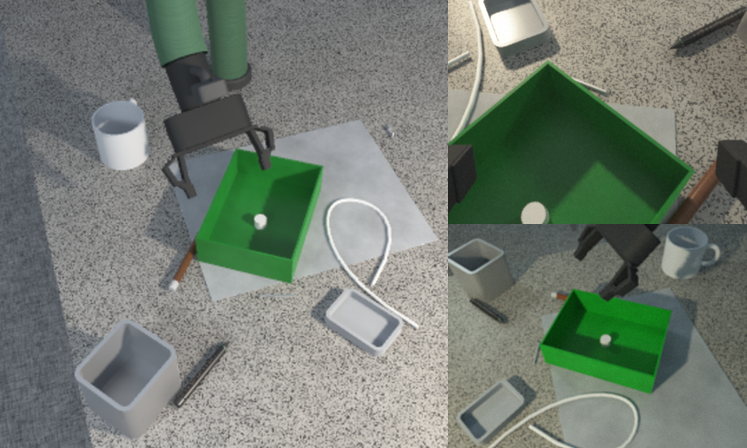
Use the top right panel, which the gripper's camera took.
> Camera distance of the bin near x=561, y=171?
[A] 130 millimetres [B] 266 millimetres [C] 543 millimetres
[B] 266 millimetres
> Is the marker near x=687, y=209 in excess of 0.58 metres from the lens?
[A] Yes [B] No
[B] No
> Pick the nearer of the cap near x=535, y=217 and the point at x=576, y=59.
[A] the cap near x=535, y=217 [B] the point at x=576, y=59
[A] the cap near x=535, y=217
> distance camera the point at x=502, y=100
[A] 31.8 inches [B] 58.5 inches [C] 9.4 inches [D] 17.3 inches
[C] 9.4 inches
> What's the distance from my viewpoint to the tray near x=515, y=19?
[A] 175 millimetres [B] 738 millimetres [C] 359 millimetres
[C] 359 millimetres
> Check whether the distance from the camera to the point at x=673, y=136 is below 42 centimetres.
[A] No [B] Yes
[B] Yes
